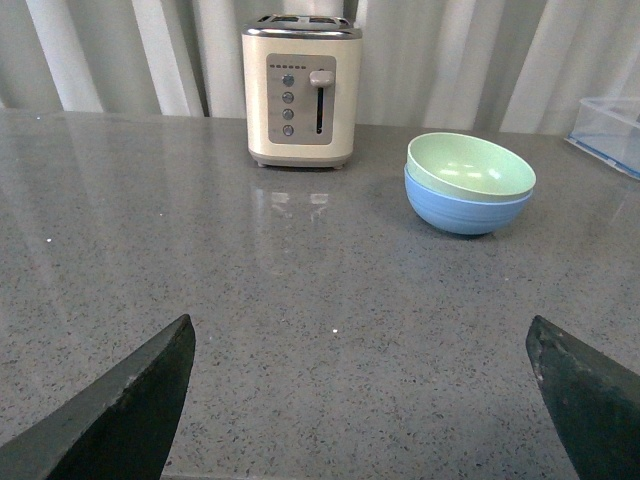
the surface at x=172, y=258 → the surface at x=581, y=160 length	66.5 cm
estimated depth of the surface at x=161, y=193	49.8 cm
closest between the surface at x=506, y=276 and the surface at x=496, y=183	the surface at x=506, y=276
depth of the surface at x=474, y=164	48.4 cm
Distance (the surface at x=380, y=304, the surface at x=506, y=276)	13.4 cm
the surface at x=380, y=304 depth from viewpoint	33.7 cm
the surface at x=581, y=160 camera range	66.5 cm
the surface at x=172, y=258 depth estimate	38.2 cm
